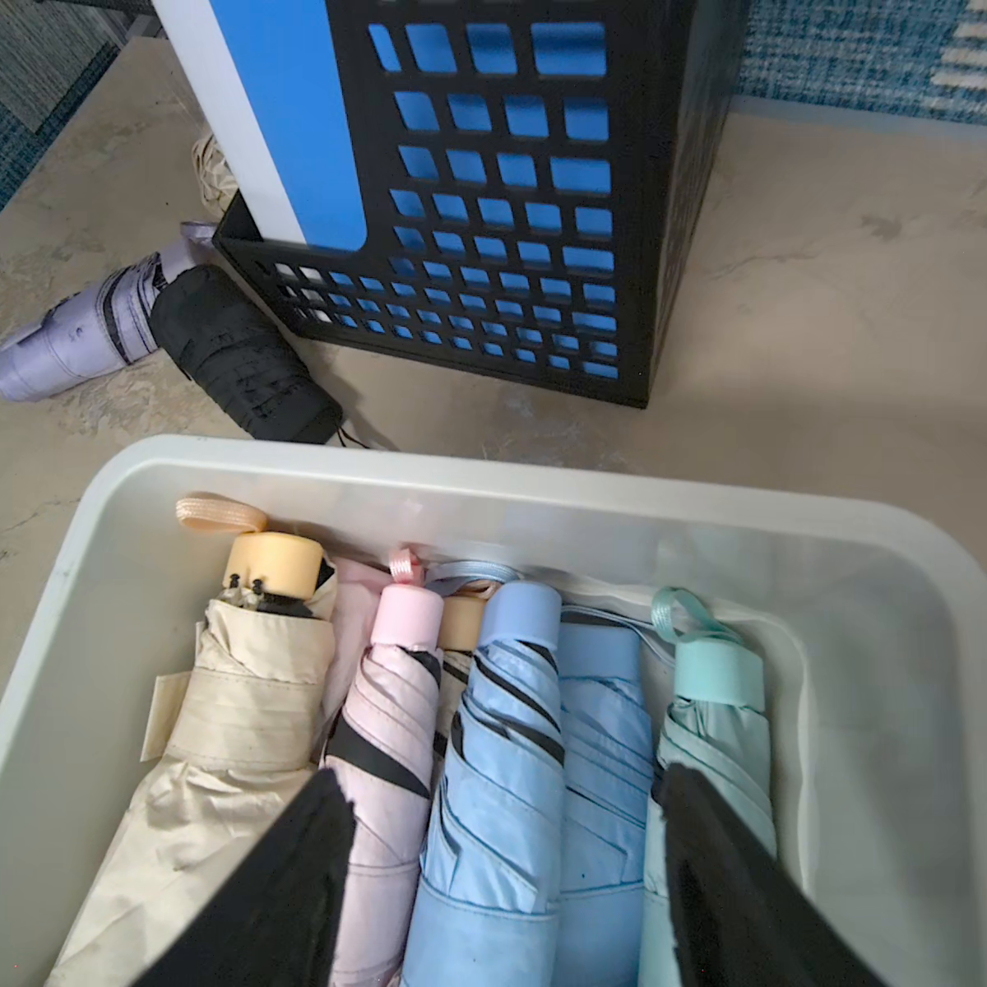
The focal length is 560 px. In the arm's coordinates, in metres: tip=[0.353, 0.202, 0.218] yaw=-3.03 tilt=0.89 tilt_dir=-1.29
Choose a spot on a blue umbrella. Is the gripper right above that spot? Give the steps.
Blue umbrella: at (609, 766)
Spot straight below the gripper: (578, 773)
Error right in the image ~ 0.012 m
Error up in the image ~ 0.003 m
Image right, in the arm's axes = (cos(yaw), sin(yaw)) = (cos(-3.03), sin(-3.03)) = (-0.994, -0.111)
Image up, in the arm's axes = (-sin(yaw), cos(yaw)) = (0.111, -0.994)
Move = error right * image right + error up * image up = 0.012 * (-0.994, -0.111) + 0.003 * (0.111, -0.994) = (-0.012, -0.004) m
New position = tip + move = (0.353, 0.202) + (-0.012, -0.004) = (0.341, 0.198) m
Distance to move = sqrt((-0.012)**2 + (-0.004)**2) = 0.013 m
Lined up (within 0.02 m)? 0.013 < 0.02, so yes
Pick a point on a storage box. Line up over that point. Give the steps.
Storage box: at (867, 608)
Spot straight below the gripper: (578, 773)
Error right in the image ~ 0.099 m
Error up in the image ~ 0.048 m
Image right, in the arm's axes = (cos(yaw), sin(yaw)) = (cos(-3.03), sin(-3.03)) = (-0.994, -0.111)
Image up, in the arm's axes = (-sin(yaw), cos(yaw)) = (0.111, -0.994)
Move = error right * image right + error up * image up = 0.099 * (-0.994, -0.111) + 0.048 * (0.111, -0.994) = (-0.093, -0.059) m
New position = tip + move = (0.353, 0.202) + (-0.093, -0.059) = (0.260, 0.143) m
Distance to move = sqrt((-0.093)**2 + (-0.059)**2) = 0.110 m
Lined up to begin with (within 0.02 m)? 0.110 >= 0.02, so no
